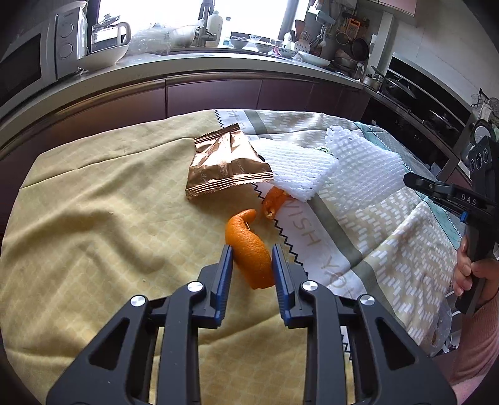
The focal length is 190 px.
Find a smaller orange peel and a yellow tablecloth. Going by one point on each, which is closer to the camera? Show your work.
Smaller orange peel: at (272, 199), depth ≈ 18.2 cm
Yellow tablecloth: at (94, 218), depth ≈ 13.9 cm
Depths: 13.9 < 18.2
Closer to the camera: yellow tablecloth
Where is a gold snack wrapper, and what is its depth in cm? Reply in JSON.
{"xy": [222, 162], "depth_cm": 19.2}
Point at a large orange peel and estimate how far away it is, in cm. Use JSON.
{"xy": [250, 250], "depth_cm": 11.8}
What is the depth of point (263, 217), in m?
0.188
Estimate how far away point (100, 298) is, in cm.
10.0
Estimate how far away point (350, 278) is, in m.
0.155
